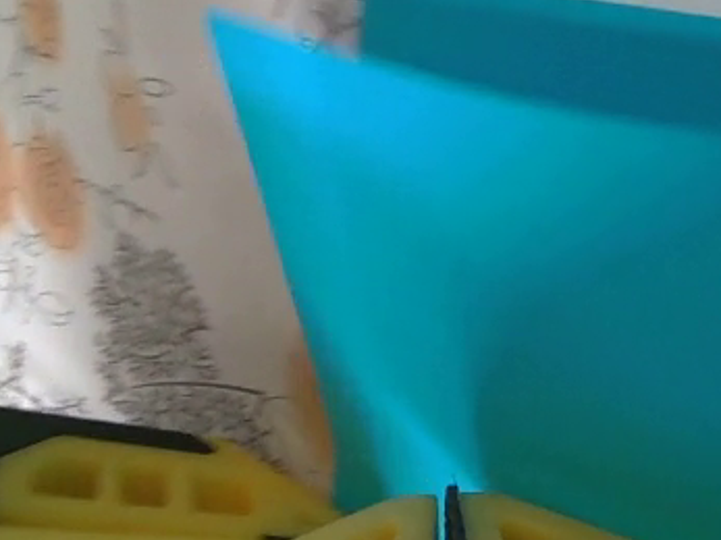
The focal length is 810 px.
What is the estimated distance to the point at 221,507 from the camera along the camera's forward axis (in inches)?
5.51

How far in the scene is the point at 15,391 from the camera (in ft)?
0.788

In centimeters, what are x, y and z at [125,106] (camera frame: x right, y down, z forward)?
(-4.6, -3.2, 16.3)

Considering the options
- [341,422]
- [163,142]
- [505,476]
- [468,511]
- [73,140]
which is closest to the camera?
[468,511]

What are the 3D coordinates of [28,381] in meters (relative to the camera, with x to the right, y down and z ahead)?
(-0.090, 0.030, 0.232)

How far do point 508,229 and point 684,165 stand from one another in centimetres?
2.4

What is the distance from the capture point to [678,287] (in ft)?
0.267

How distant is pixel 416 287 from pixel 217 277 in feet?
0.178

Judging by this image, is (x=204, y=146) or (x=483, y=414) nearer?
(x=483, y=414)

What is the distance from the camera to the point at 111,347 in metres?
0.191

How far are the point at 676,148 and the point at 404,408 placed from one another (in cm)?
5.9

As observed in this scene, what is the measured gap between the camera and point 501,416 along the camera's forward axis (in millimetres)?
104

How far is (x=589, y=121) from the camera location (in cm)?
8.5

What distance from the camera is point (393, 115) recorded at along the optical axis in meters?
0.107

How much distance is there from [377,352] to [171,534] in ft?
0.133

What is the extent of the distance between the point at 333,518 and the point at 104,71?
0.319ft

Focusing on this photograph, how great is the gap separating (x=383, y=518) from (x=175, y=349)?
9.6 cm

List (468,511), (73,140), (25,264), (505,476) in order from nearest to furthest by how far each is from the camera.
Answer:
(468,511) < (505,476) < (73,140) < (25,264)

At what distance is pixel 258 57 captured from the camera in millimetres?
127

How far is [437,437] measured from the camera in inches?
4.57

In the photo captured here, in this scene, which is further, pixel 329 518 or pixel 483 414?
pixel 329 518

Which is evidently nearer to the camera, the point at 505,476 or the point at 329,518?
the point at 505,476

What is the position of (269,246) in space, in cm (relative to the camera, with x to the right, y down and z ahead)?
(-1.5, -0.4, 14.0)
